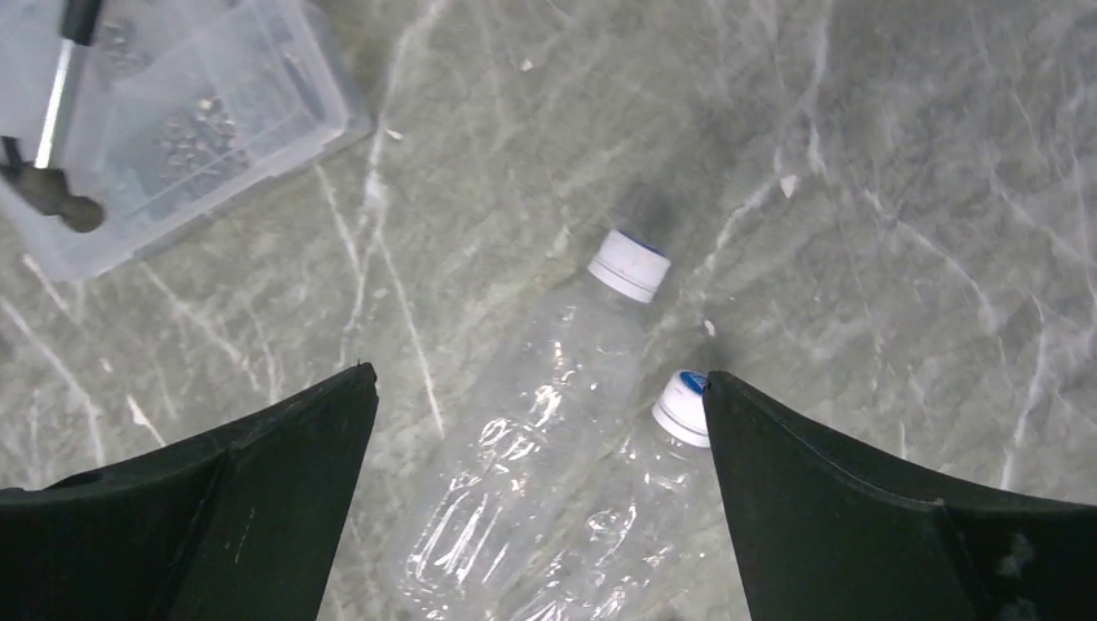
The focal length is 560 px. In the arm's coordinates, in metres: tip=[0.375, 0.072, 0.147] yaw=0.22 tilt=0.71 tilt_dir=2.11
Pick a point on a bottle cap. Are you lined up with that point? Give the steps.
Bottle cap: pixel (626, 265)
Going straight down, the gripper lands at: (619, 292)
Gap right in the picture ~ 0.009 m
Gap up in the picture ~ 0.018 m
Picture right, in the arm's axes = (cos(yaw), sin(yaw)) = (cos(0.22), sin(0.22)) = (0.976, 0.218)
Picture up, in the arm's axes = (-sin(yaw), cos(yaw)) = (-0.218, 0.976)
Move = gap right * picture right + gap up * picture up = 0.009 * (0.976, 0.218) + 0.018 * (-0.218, 0.976) = (0.005, 0.020) m
Target = tip + move = (0.375, 0.072) + (0.005, 0.020) = (0.380, 0.092) m
Length of the move = sqrt(0.005**2 + 0.020**2) = 0.021 m
Lined up (within 0.02 m)? 0.021 >= 0.02, so no
